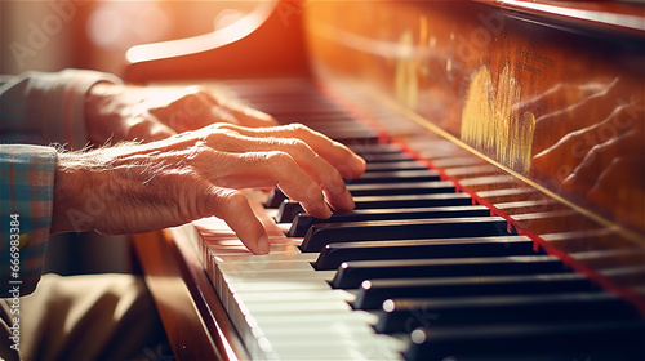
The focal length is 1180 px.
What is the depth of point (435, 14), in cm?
57.6
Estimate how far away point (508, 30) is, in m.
0.486
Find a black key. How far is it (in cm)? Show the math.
Position in the image: (467, 286)
Edges: (359, 292), (596, 286)
Apparent size = √((596 - 359)² + (292 - 286)²) = 237 px
Physical size ≈ 8.5 cm
Distance from the camera = focal length · physical size / apparent size = 1180 · 8.5 / 237 = 42.3 cm
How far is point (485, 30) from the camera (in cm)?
51.3
